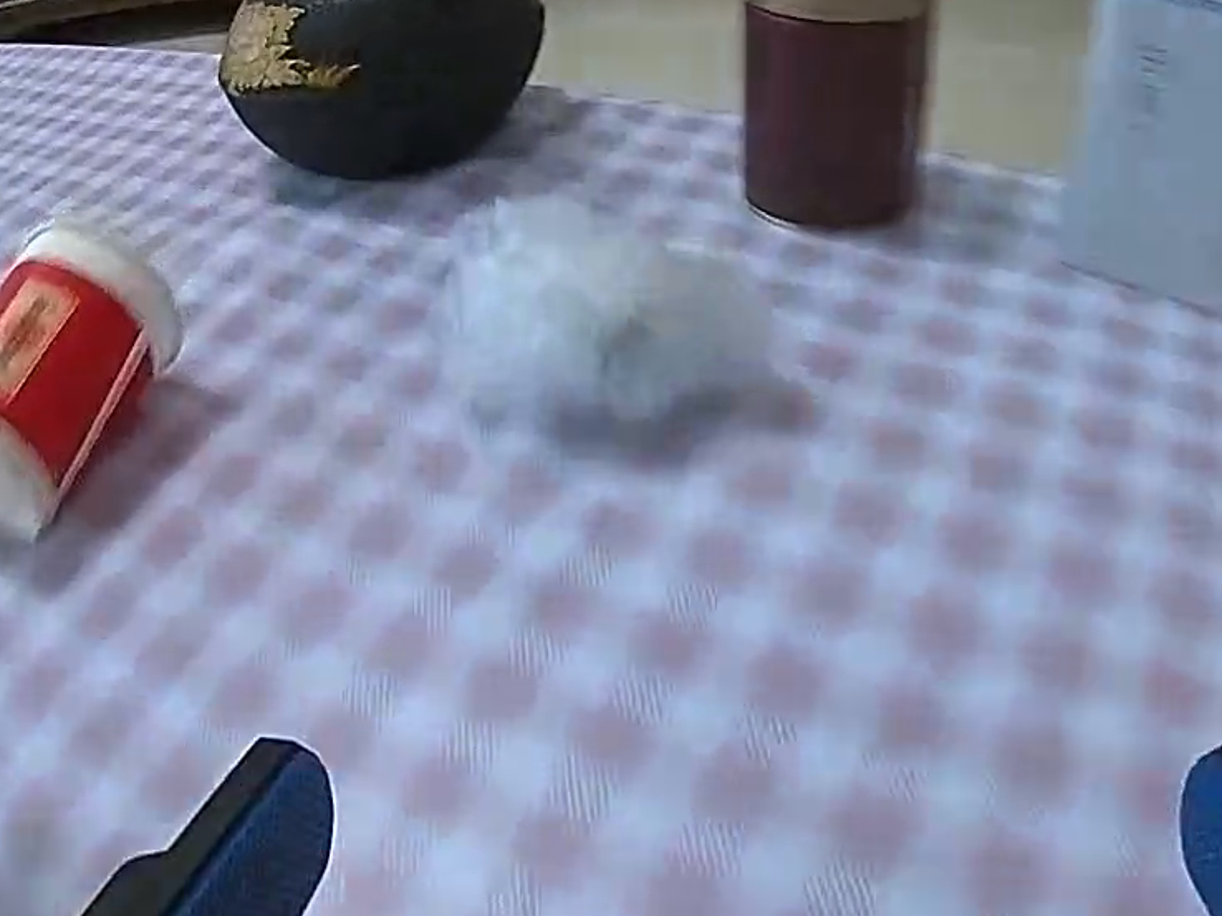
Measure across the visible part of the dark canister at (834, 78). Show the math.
Real size: about 6.5 cm
Edges: (742, 76), (926, 81)
Apparent size = sqrt((926 - 742)^2 + (81 - 76)^2) = 184 px
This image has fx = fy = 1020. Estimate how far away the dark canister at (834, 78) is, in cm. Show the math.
Distance from the camera = focal length * real size / apparent size = 1020 * 6.5 / 184 = 36.0 cm
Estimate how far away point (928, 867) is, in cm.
18.9
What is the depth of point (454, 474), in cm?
27.3
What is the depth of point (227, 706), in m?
0.212
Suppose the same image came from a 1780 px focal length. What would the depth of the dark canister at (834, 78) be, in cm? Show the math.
Distance from the camera = focal length * real size / apparent size = 1780 * 6.5 / 184 = 62.9 cm
